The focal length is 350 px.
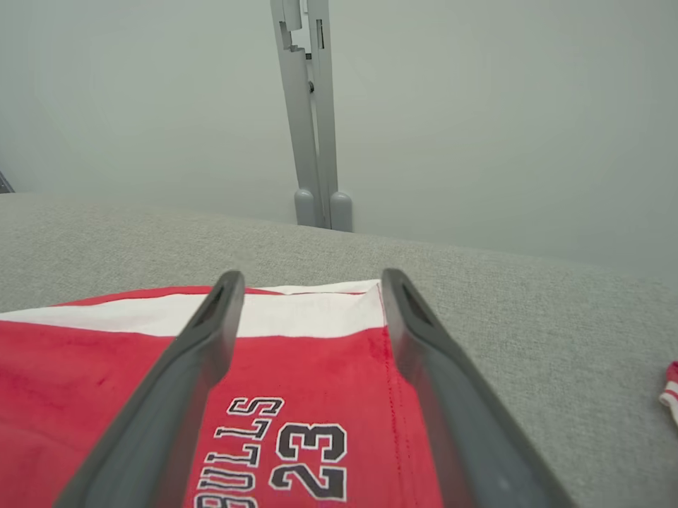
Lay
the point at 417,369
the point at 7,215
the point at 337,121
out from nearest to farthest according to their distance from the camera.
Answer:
the point at 417,369, the point at 7,215, the point at 337,121

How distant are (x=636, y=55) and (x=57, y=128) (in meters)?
1.042

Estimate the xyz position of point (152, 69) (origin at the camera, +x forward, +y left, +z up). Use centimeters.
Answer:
(57.7, 32.9, 32.7)

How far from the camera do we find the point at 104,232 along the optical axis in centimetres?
34.0

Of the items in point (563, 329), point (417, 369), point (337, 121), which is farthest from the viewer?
point (337, 121)

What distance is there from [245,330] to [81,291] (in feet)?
0.538

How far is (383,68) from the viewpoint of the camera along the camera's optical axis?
48.3cm

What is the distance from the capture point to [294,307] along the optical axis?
226 millimetres

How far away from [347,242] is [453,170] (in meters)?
0.303

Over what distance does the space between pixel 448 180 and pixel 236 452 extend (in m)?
0.505

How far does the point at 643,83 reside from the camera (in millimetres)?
418

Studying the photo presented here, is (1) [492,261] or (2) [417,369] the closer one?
(2) [417,369]

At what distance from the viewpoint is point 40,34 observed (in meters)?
0.583

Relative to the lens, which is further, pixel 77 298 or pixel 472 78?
pixel 472 78

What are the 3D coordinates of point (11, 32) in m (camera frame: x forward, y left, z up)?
(0.598, 0.651, 0.447)

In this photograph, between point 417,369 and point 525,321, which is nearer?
point 417,369

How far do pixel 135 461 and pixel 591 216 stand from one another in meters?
0.630

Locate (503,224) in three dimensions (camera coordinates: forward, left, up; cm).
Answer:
(58.6, -26.0, 4.6)

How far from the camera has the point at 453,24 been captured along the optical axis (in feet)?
1.410

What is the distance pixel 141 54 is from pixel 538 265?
0.669 metres

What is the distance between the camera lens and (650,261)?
1.816ft

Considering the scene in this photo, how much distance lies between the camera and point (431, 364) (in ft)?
0.258

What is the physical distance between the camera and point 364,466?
0.153 meters
